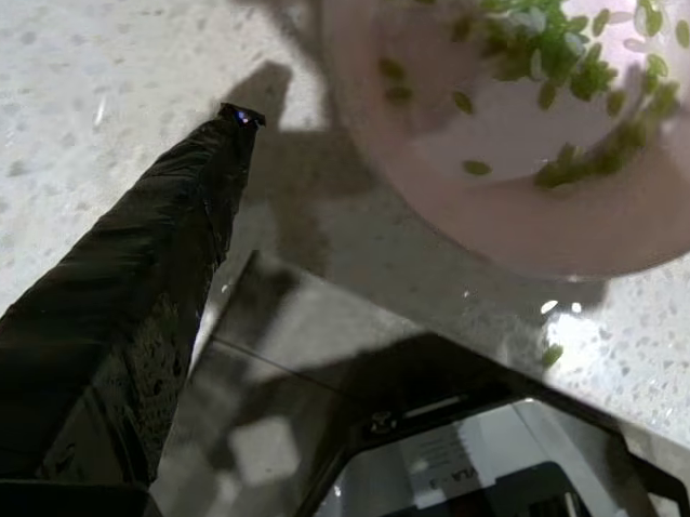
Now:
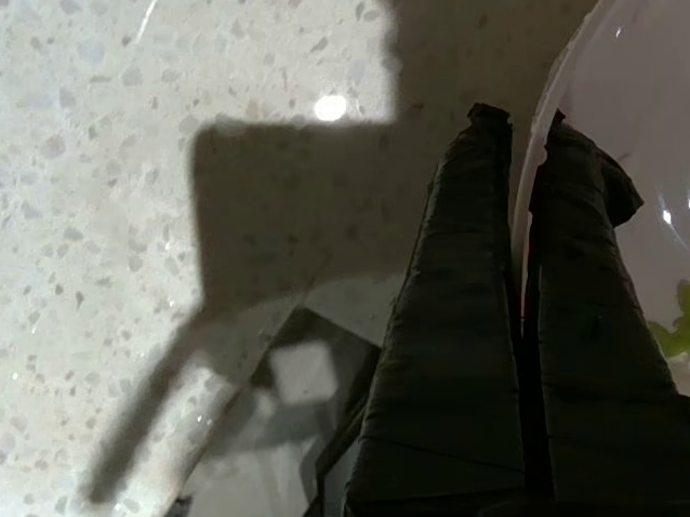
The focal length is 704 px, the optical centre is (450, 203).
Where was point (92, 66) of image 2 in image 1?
[95, 81]
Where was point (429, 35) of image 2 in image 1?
[334, 43]
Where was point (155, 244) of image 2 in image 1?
hidden
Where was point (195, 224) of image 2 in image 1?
hidden
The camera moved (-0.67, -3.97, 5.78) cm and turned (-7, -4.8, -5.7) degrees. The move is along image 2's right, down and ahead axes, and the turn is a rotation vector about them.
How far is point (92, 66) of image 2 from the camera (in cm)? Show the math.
Same point in image 1: (95, 81)
Lens distortion: small
Without the rotation = (95, 81) rotated by (7, 4.8, 5.7) degrees = (174, -36)
Disparity in y = -36 − 66 = -102 px
Pixels from centre = -36 − 203 = -239 px
Depth = (focal length × move down − pixels from centre × move ahead) / disparity = (704 × (-3.97) − (-239) × 5.78) / (-102) = (-2794.88 − (-1381.42)) / (-102) = -1413.46 / (-102) = 13.9 cm
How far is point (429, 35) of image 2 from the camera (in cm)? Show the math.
Same point in image 1: (334, 43)
Lens distortion: small
Without the rotation = (334, 43) rotated by (7, 4.8, 5.7) degrees = (412, -57)
Disparity in y = -57 − 35 = -92 px
Pixels from centre = -57 − 203 = -260 px
Depth = (focal length × move down − pixels from centre × move ahead) / disparity = (704 × (-3.97) − (-260) × 5.78) / (-92) = (-2794.88 − (-1502.8)) / (-92) = -1292.08 / (-92) = 14.0 cm
